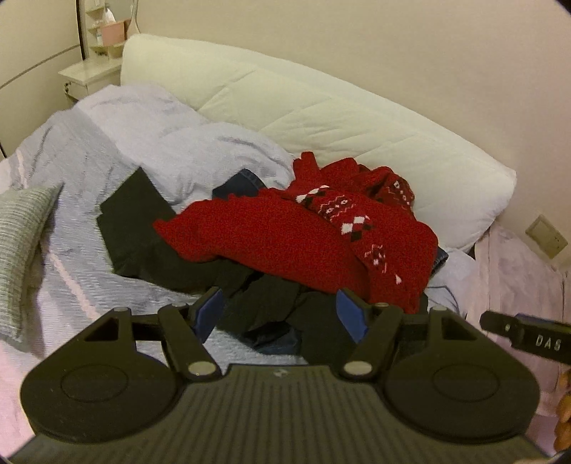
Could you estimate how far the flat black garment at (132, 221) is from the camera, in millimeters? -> 464 millimeters
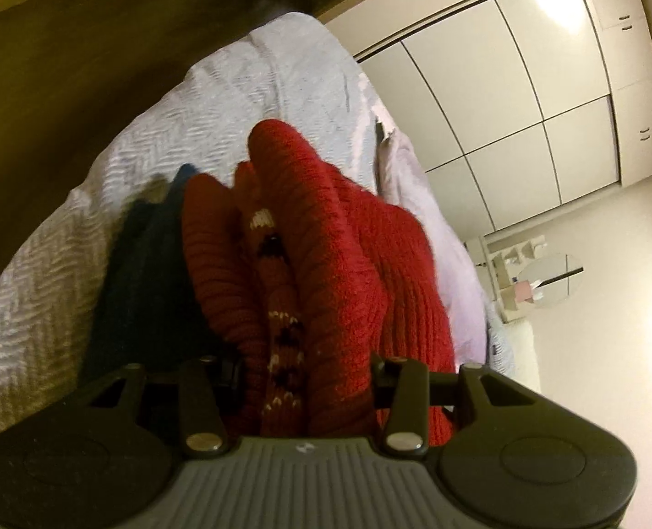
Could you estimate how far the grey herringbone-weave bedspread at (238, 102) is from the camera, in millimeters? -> 329 millimeters
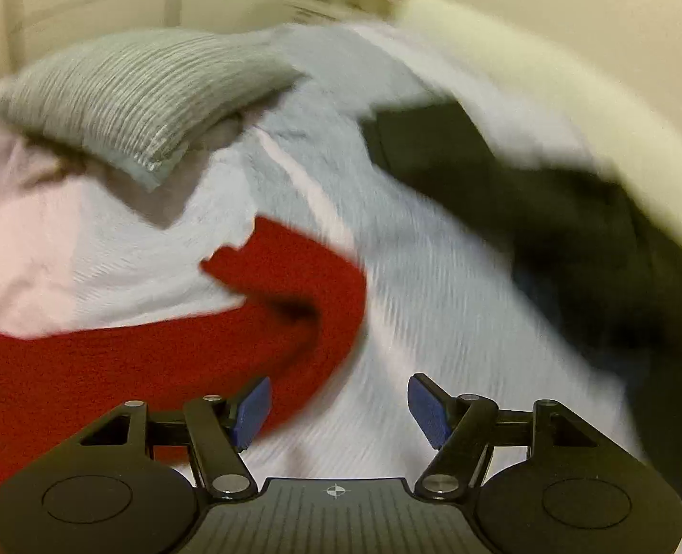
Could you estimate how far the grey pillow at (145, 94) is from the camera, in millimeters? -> 292 millimeters
